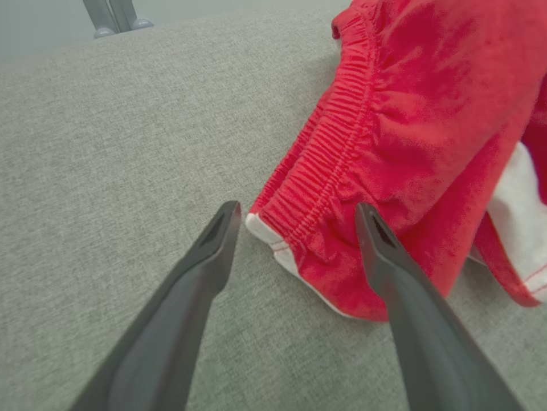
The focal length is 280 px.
From the camera's viewpoint, the closer of the spot at pixel (62,242) and the spot at pixel (453,354) is the spot at pixel (453,354).
The camera is separated from the spot at pixel (102,236) by 13 cm.
For the spot at pixel (348,57) versus the spot at pixel (430,133), the deeper object is the spot at pixel (348,57).
The spot at pixel (60,186) sits 15 cm from the camera.
In this image, the depth of the spot at pixel (294,367) is roughly 11 cm.
